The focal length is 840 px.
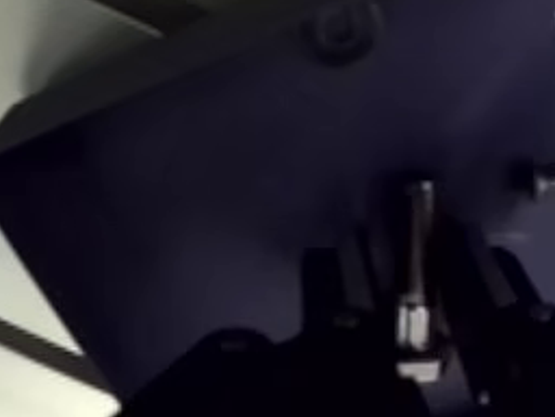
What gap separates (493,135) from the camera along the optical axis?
0.566 feet

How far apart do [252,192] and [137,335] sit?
0.045 metres

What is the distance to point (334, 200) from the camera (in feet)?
0.598

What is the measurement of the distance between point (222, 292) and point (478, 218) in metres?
0.062

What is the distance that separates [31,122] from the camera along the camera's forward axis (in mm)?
154

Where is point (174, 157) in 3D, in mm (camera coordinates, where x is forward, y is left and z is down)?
(179, 22, -11)

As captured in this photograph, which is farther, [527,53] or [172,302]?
[172,302]

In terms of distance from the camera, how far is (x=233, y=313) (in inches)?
7.82

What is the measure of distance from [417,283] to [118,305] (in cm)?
6.8

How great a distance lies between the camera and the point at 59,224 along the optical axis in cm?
17.6

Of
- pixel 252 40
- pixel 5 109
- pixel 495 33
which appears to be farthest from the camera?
pixel 5 109

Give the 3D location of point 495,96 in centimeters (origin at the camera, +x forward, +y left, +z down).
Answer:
(16.8, -4.5, -2.3)

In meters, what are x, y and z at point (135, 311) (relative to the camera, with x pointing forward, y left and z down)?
(0.194, 0.033, 0.024)

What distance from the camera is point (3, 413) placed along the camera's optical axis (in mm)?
229

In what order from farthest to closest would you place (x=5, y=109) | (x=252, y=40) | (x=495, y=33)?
(x=5, y=109) > (x=495, y=33) > (x=252, y=40)

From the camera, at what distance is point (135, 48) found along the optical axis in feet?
0.537

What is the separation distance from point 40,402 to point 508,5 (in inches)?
6.41

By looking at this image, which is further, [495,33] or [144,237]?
[144,237]

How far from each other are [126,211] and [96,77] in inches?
1.48

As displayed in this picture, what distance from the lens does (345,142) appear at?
0.574ft

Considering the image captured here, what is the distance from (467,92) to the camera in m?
0.168

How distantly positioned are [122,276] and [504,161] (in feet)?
0.296
